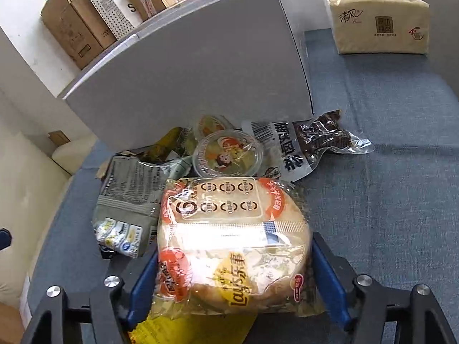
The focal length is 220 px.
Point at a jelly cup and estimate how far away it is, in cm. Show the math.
Location: (228, 155)
Endpoints: (193, 154), (264, 151)
Size in pixels = √((264 - 193)² + (154 - 151)²) = 71 px
Actual size ≈ 5.0 cm
Depth = focal length × actual size / size in pixels = 220 × 5.0 / 71 = 15.5 cm
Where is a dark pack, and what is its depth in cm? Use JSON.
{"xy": [312, 143], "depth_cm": 14.6}
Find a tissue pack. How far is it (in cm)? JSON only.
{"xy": [380, 24], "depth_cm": 16.8}
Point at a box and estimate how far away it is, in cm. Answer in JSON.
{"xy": [197, 74], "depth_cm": 16.4}
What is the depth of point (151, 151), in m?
0.193
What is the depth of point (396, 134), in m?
0.137
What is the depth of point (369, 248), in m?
0.106
